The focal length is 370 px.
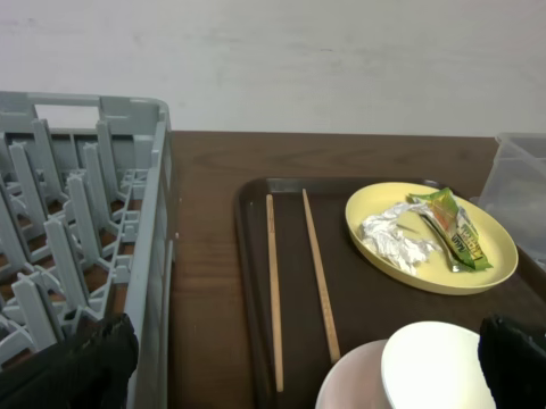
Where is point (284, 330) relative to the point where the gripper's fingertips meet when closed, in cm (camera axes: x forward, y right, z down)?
(19.8, 0.2, 6.6)

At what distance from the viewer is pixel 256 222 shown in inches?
16.14

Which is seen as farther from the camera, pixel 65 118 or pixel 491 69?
pixel 491 69

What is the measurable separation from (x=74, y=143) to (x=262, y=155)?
0.794 feet

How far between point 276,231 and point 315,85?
0.307 metres

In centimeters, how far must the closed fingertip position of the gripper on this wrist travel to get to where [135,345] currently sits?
4.5

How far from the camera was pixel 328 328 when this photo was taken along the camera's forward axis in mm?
295

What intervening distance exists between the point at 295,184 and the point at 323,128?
0.708ft

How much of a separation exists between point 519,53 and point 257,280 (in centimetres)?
64.2

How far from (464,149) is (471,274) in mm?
368

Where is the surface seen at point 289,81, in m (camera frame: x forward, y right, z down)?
(0.589, 0.028, -0.196)

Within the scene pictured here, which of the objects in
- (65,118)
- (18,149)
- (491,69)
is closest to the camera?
(18,149)

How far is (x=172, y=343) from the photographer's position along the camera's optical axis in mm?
280

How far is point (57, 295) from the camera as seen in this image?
287mm

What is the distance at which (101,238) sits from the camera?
14.28 inches

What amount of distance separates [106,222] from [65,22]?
0.302m

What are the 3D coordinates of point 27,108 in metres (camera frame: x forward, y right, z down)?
(0.399, -0.249, -0.098)

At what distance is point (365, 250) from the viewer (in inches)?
13.85

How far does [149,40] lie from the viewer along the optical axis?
52.7cm

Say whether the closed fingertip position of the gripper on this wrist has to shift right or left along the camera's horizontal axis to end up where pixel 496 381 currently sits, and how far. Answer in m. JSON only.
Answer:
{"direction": "right", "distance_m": 0.044}

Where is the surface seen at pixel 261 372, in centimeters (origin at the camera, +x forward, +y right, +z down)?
(26.2, -0.8, 11.9)

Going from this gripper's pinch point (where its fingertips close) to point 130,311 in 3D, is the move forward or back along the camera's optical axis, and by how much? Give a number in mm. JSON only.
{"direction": "forward", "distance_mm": 83}

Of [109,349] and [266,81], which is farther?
[266,81]

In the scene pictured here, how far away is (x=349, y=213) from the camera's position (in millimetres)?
410

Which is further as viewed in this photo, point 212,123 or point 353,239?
point 212,123

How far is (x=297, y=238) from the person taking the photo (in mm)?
391

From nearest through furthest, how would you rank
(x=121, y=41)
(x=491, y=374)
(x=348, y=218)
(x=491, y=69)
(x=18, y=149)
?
1. (x=491, y=374)
2. (x=18, y=149)
3. (x=348, y=218)
4. (x=121, y=41)
5. (x=491, y=69)
